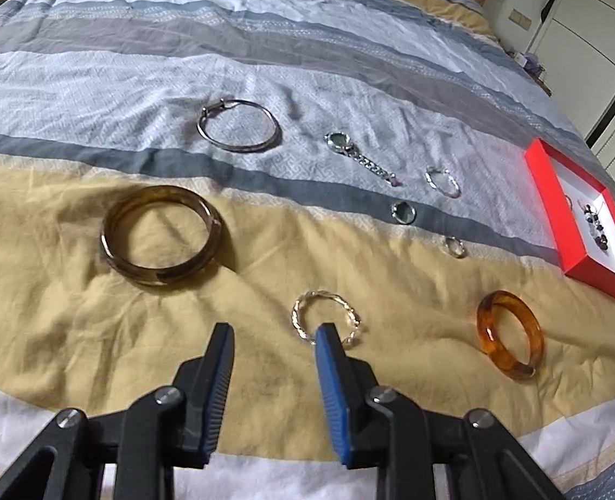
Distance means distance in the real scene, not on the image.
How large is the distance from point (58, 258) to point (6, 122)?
0.186 meters

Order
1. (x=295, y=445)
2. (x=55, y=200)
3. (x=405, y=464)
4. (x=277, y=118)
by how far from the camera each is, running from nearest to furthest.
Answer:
(x=405, y=464)
(x=295, y=445)
(x=55, y=200)
(x=277, y=118)

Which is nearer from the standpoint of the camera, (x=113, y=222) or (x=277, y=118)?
(x=113, y=222)

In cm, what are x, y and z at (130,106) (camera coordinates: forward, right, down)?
(25.0, -15.7, -13.1)

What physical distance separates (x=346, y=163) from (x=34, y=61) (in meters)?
0.409

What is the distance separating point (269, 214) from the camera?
222 millimetres

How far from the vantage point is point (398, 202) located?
26.3 centimetres

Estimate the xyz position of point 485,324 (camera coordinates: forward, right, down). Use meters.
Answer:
(0.215, 0.132, 0.054)

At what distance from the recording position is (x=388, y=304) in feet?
0.672

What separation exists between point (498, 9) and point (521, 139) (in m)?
1.743

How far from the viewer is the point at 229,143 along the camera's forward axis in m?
0.254

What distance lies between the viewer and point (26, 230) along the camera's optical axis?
16.1cm

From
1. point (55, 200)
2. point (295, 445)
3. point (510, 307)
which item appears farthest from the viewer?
point (510, 307)

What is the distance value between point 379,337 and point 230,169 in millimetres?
157

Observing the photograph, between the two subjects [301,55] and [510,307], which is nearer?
[510,307]

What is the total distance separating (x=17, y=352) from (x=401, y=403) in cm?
19.0

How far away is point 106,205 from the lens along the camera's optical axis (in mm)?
191

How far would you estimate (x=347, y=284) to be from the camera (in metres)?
0.207

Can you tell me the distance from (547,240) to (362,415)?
14.12 inches

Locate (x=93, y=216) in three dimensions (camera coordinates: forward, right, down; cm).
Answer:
(18.3, -13.8, -2.2)

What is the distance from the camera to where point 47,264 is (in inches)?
6.21

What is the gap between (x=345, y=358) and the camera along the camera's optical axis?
9.7 cm
